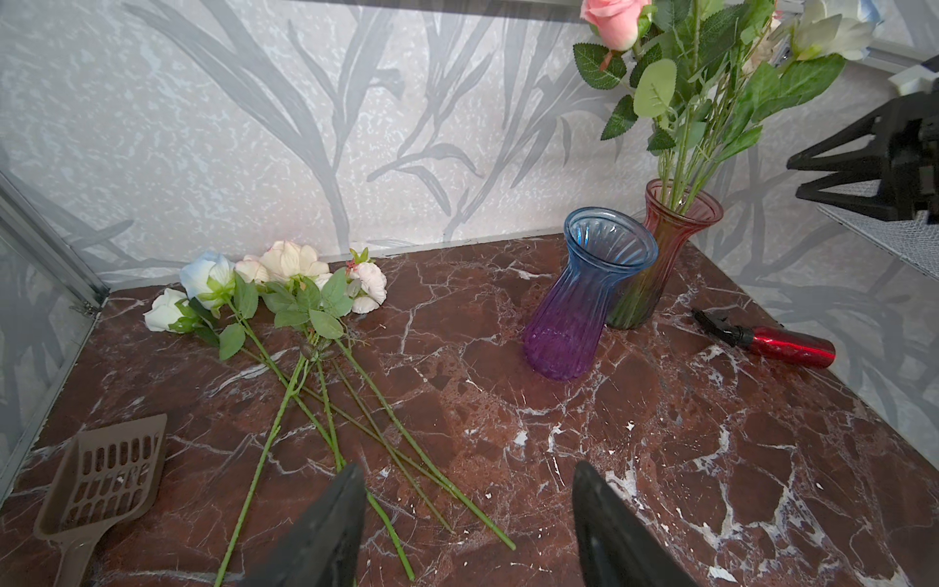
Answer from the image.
Input: Should a hand pushing the purple-blue vase toward the gripper rest on its right side, camera's view? Return JSON.
Output: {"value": "yes"}
Input: Suppose a camera move to centre the purple-blue vase is too small. Which side of centre will the purple-blue vase still be on, left or right? Return JSON.
Output: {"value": "right"}
